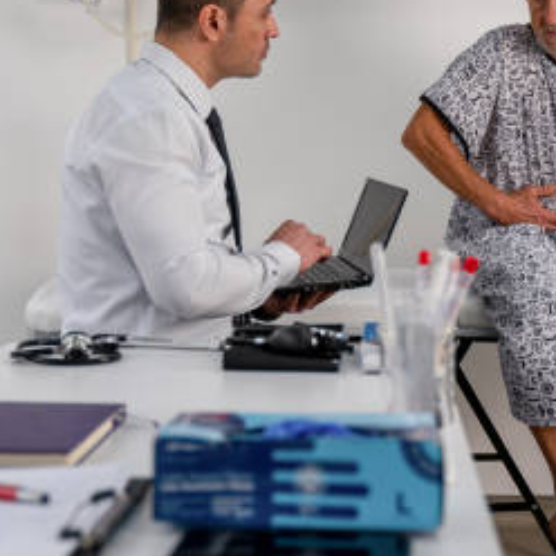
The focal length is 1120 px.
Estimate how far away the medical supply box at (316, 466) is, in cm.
75.3
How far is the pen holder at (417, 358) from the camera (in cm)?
94.2
